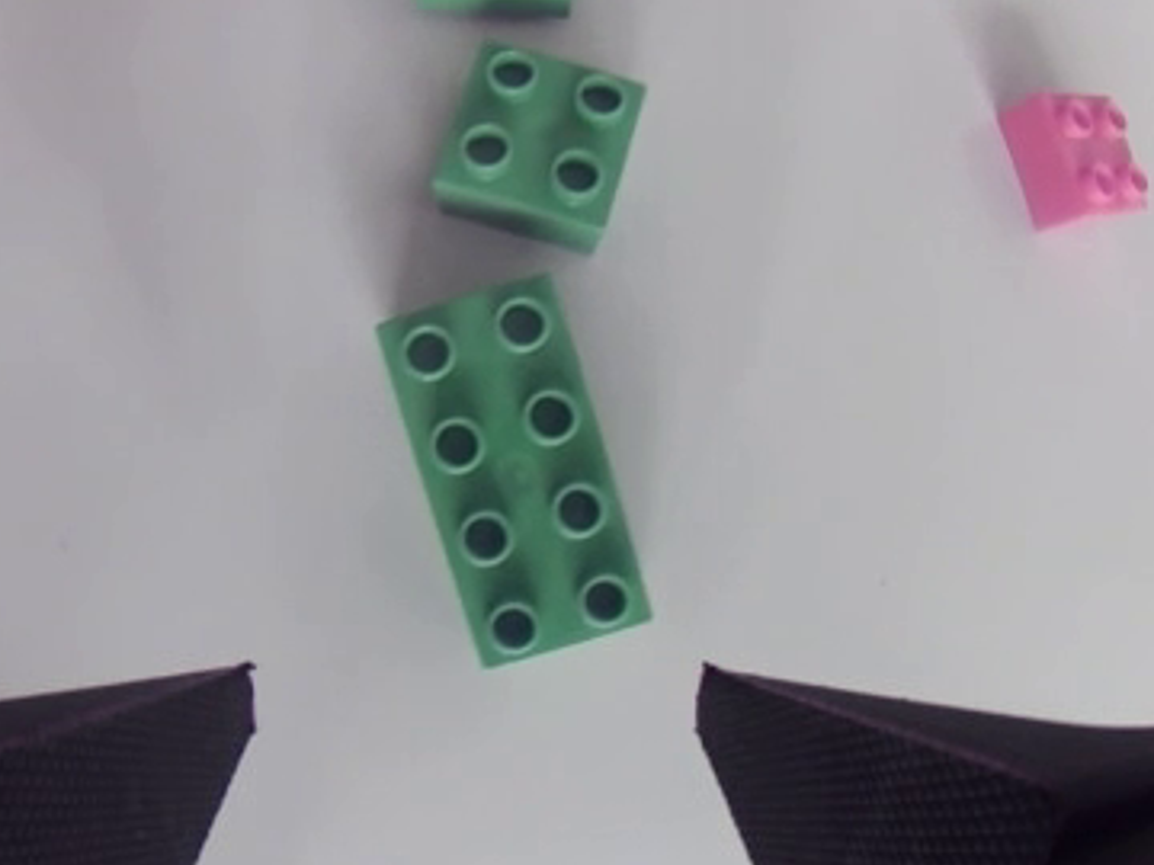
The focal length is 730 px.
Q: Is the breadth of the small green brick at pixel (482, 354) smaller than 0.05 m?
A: Yes.
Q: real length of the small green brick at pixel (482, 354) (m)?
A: My estimate is 0.061 m.
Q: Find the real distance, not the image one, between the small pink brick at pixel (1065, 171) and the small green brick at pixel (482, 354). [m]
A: Best guess: 0.143 m.
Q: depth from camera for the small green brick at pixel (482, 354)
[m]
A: Roughly 0.118 m from the viewpoint.
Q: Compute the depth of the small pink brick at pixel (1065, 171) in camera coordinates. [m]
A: It's about 0.115 m away.
